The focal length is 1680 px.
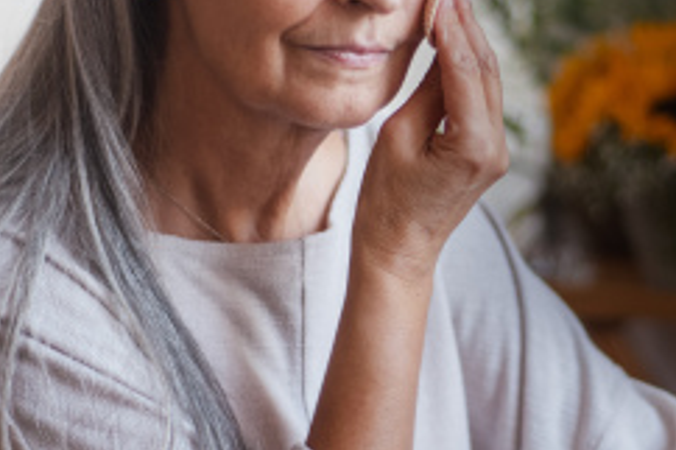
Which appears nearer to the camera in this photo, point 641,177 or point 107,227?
point 107,227

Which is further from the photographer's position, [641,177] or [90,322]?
[641,177]

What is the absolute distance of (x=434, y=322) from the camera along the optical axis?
4.14 feet

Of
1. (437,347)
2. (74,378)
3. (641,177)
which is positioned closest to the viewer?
(74,378)

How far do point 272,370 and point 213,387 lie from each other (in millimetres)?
74

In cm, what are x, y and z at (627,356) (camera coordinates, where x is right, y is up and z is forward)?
(36, -16, 208)

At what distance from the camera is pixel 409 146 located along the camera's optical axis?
1.11m

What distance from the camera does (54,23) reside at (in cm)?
118

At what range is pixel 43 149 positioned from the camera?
3.78 ft

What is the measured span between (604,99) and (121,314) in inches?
39.4

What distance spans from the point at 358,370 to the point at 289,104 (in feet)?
0.60

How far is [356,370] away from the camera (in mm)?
1052

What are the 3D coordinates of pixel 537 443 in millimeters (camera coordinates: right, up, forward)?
(144, -158, 1213)

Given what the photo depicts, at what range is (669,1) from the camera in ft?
7.28

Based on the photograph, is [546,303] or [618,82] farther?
[618,82]

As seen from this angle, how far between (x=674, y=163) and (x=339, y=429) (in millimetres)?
982

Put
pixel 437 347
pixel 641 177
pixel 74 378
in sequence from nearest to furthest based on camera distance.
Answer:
1. pixel 74 378
2. pixel 437 347
3. pixel 641 177

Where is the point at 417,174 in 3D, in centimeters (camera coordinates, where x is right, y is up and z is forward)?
(5, 3, 109)

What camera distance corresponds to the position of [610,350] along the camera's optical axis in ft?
6.76

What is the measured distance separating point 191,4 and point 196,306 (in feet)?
0.69

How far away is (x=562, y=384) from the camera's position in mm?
1233

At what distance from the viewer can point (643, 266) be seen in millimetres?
2019

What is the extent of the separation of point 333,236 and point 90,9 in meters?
0.24
